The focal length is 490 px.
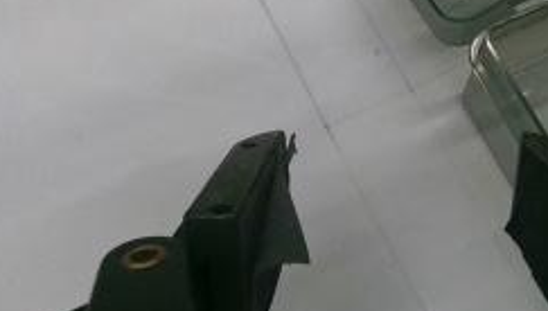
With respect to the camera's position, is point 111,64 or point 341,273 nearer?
point 341,273

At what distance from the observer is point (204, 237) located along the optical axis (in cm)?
7.2

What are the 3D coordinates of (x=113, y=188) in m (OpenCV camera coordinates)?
(-0.049, 0.010, 0.164)

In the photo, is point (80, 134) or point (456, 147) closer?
point (456, 147)

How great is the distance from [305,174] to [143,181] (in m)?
0.05

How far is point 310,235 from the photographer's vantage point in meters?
0.15

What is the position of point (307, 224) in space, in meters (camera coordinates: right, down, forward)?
(0.011, 0.021, 0.151)

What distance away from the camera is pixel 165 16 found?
0.18 m

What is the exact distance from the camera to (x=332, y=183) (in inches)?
6.01

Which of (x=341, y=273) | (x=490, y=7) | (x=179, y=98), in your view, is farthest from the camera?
(x=179, y=98)

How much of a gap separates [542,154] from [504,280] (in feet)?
0.22

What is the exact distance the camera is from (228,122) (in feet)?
0.54

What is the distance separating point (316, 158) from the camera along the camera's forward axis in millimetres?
156

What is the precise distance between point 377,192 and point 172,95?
75mm

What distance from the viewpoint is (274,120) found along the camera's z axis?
162 millimetres

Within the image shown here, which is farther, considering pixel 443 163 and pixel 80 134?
pixel 80 134

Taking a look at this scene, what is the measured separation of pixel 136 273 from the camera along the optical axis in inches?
2.60

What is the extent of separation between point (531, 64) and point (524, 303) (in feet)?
0.25

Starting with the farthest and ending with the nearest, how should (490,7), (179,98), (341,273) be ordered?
(179,98)
(341,273)
(490,7)

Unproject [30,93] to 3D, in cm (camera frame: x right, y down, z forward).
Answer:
(-8.0, -2.1, 17.8)

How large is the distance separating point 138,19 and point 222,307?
13.3 cm

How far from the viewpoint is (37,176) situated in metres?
0.17

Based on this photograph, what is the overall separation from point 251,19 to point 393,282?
0.329ft
